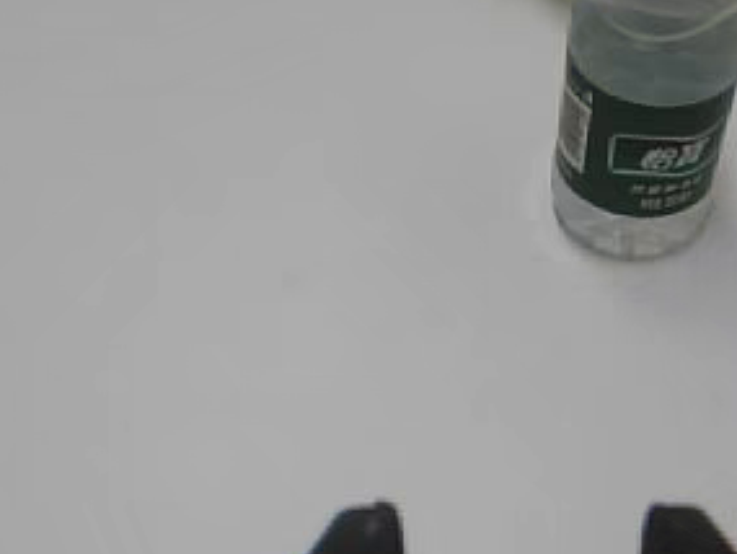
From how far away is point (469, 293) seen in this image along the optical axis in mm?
440

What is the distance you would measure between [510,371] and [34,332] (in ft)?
0.521

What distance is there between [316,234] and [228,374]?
0.220ft

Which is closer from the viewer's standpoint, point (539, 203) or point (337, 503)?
point (337, 503)

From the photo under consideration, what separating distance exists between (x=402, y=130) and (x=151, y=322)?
4.95 inches

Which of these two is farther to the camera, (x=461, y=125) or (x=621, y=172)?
(x=461, y=125)

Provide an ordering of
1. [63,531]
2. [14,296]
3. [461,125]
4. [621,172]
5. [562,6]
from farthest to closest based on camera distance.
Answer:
[562,6], [461,125], [14,296], [621,172], [63,531]

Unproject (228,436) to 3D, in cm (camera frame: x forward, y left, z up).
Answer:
(40.7, 4.3, -5.0)

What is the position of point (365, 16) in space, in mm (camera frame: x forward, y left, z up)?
(543, 1, 111)

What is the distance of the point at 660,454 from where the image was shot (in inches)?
15.48

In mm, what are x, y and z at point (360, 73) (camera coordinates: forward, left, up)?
(519, 3, 83)

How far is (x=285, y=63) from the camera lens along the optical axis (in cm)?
52.5

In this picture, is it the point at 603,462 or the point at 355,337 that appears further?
the point at 355,337

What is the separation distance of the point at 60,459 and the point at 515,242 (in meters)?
0.170

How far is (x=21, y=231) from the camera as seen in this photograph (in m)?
0.469

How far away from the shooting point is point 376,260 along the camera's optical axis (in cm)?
45.2

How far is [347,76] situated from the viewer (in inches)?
20.41

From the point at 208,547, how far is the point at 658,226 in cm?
18.3

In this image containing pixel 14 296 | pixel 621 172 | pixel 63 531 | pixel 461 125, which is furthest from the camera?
pixel 461 125

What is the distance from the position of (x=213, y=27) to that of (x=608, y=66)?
0.691 ft

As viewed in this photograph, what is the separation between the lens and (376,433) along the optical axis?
0.404 metres

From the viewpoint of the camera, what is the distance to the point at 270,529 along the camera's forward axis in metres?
0.384

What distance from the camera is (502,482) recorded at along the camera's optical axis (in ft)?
1.279
